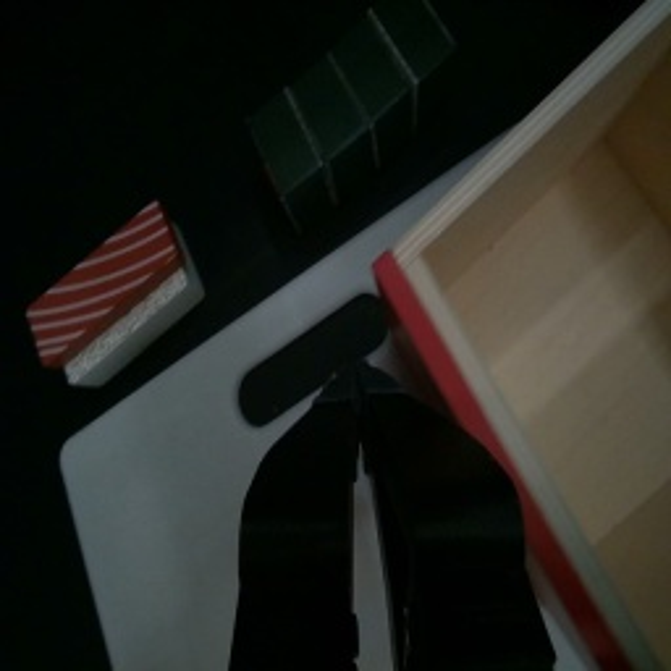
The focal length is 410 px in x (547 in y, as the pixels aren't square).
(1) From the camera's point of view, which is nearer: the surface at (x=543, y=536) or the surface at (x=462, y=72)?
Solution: surface at (x=543, y=536)
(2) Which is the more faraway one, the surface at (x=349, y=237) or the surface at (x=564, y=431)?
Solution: surface at (x=349, y=237)
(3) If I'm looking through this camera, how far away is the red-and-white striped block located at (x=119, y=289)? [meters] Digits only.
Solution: 0.197
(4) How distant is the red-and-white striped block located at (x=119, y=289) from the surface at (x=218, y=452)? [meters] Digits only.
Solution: 0.077
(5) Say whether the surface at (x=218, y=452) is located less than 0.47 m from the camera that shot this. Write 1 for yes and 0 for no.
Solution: 1
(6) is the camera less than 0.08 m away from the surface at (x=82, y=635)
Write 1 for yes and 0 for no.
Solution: 0
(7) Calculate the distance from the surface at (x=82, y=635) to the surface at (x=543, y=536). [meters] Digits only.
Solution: 0.222
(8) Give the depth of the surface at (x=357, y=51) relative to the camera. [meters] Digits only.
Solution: 0.187
